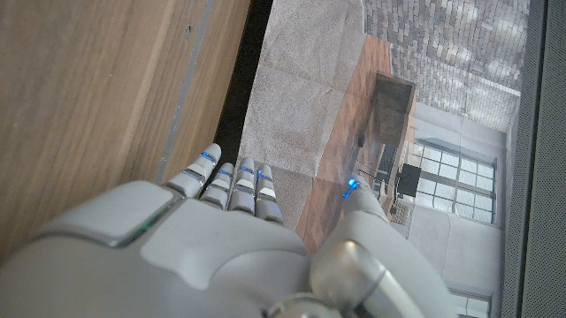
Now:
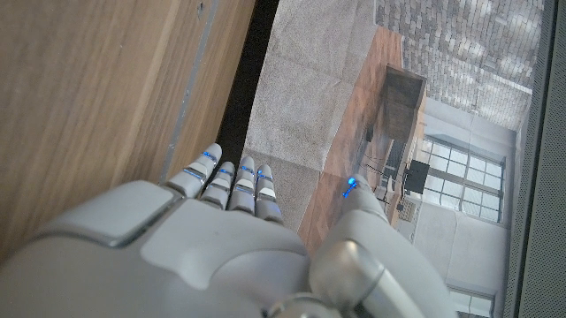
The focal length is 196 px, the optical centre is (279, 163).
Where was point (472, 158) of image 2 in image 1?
[464, 160]
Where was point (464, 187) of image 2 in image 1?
[457, 189]
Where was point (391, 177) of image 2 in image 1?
[383, 181]
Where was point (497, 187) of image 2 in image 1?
[489, 188]
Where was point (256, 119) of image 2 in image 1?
[249, 128]
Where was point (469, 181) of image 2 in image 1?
[461, 183]
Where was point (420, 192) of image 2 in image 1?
[413, 195]
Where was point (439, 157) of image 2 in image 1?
[431, 160]
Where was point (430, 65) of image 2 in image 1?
[419, 71]
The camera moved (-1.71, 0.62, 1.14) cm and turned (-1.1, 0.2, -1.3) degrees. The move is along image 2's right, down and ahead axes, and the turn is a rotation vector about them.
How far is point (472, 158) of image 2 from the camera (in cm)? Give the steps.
Same point in image 1: (464, 160)
Lens distortion: small
Corrected for the turn = (464, 160) rotated by (1.1, -0.2, 1.3) degrees = (463, 160)
Parallax in x = 463 - 472 = -9 px, too small to triangulate
Estimated depth ≈ 54.2 cm
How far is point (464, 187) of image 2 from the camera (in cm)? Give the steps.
Same point in image 1: (457, 189)
Lens distortion: small
Corrected for the turn = (457, 189) rotated by (1.1, -0.2, 1.3) degrees = (455, 189)
Parallax in x = 455 - 464 = -9 px, too small to triangulate
Estimated depth ≈ 53.5 cm
